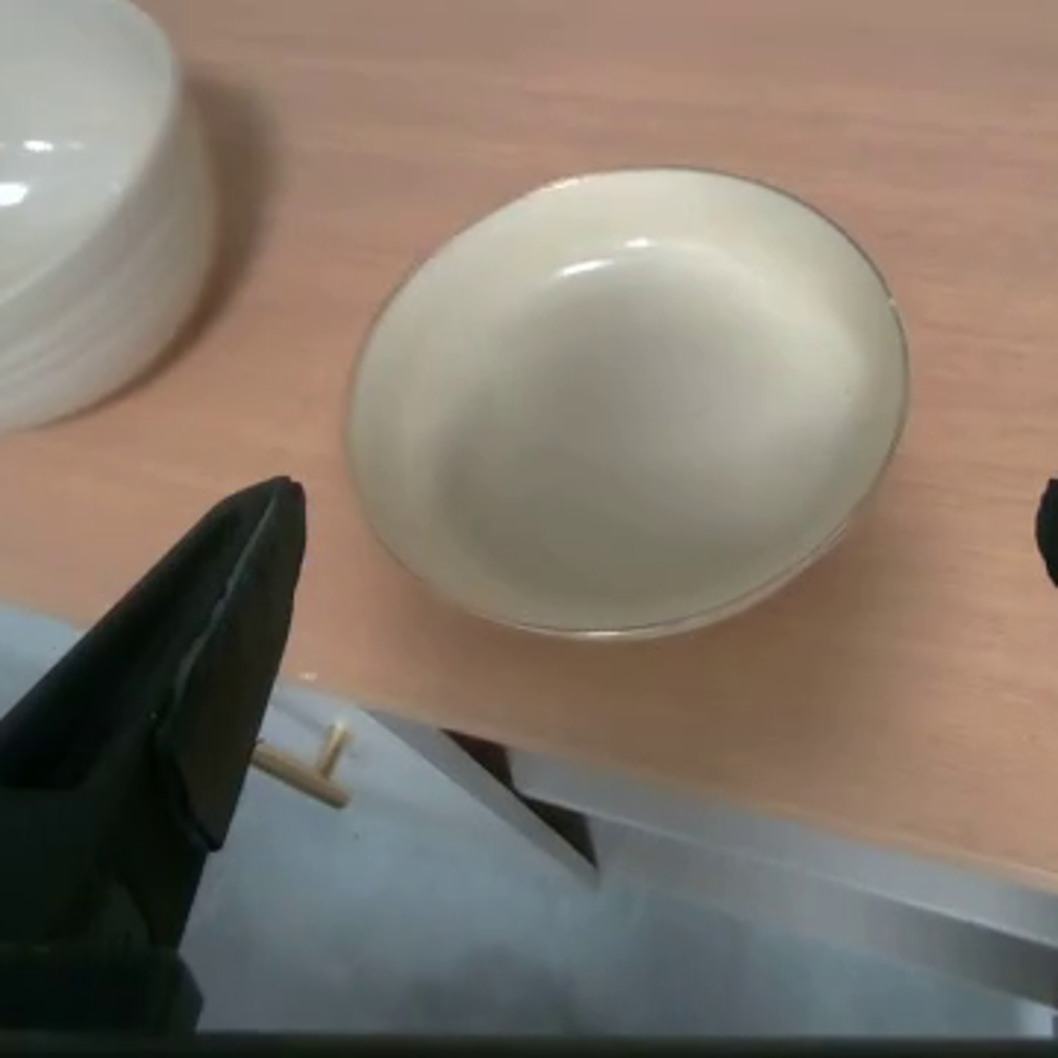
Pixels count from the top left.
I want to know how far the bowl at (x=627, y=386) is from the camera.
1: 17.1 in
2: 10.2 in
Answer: 2: 10.2 in
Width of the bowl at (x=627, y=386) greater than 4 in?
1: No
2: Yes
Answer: 2: Yes
